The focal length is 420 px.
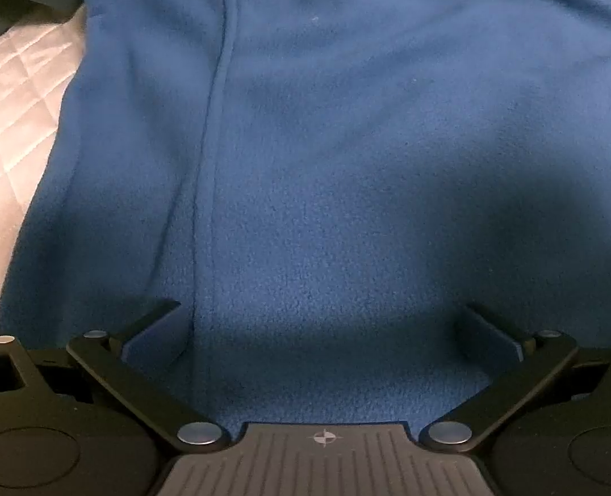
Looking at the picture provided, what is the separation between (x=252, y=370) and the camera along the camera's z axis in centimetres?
13.9

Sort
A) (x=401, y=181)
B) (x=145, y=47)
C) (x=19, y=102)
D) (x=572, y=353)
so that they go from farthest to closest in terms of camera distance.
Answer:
1. (x=19, y=102)
2. (x=145, y=47)
3. (x=401, y=181)
4. (x=572, y=353)

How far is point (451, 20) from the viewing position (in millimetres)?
189

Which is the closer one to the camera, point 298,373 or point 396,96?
point 298,373

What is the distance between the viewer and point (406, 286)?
14.6cm

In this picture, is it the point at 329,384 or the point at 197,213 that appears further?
the point at 197,213

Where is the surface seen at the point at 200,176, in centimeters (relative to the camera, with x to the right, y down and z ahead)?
(-4.3, -2.8, 16.6)

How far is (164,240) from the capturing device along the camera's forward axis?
163mm

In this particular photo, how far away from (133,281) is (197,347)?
0.132ft

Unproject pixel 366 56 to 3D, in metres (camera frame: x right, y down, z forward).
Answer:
(0.029, -0.091, 0.184)

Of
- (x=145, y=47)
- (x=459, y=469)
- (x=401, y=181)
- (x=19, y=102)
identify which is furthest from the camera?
(x=19, y=102)

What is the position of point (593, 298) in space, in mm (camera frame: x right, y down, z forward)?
(110, 22, 135)

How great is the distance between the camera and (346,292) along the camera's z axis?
146mm

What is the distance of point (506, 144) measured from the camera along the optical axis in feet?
0.516

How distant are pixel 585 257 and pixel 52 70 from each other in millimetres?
345

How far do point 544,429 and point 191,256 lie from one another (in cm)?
13.1

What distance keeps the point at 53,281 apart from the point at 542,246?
202 millimetres

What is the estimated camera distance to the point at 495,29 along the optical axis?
0.610 feet

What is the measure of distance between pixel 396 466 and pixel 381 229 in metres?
0.107

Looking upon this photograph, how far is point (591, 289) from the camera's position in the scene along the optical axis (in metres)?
0.136

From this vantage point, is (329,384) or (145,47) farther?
(145,47)

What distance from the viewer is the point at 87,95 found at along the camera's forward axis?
0.655 feet
